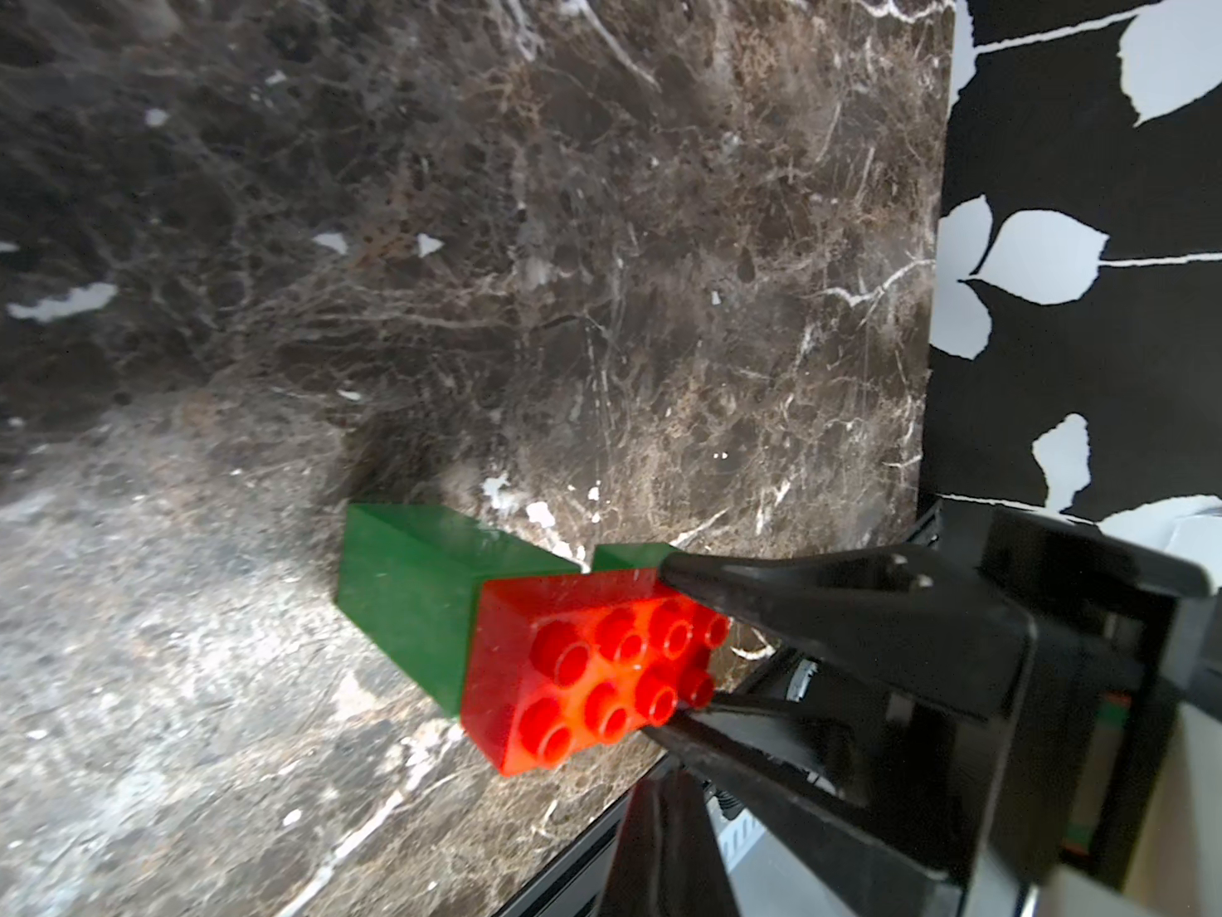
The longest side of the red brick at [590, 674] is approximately 6 centimeters.
